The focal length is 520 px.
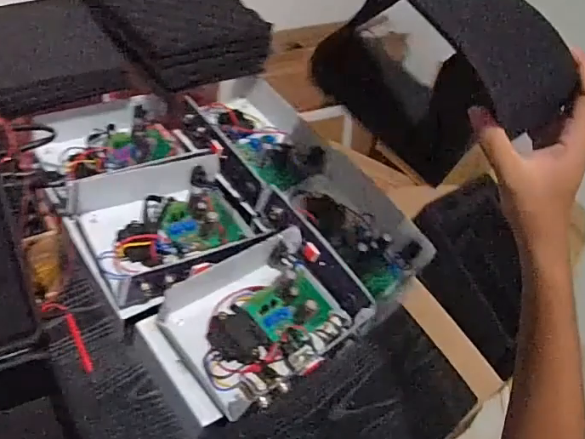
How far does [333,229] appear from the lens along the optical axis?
0.716 metres

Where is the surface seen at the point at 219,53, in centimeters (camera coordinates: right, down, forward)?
(-9.8, -23.8, 72.6)

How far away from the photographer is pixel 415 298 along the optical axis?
2.511 ft

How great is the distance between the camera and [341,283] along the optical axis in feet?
2.142

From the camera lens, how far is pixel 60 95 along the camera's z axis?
64.5cm

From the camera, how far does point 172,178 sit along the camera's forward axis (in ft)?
2.135

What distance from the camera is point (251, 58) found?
0.758 metres

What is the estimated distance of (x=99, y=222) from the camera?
593mm

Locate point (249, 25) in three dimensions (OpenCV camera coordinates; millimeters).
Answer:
(-52, -290, 754)

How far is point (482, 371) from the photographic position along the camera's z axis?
739 millimetres

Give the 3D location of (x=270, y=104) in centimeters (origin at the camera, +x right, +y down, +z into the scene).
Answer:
(-3.0, -18.0, 82.1)

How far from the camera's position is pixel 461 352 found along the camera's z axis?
29.18 inches
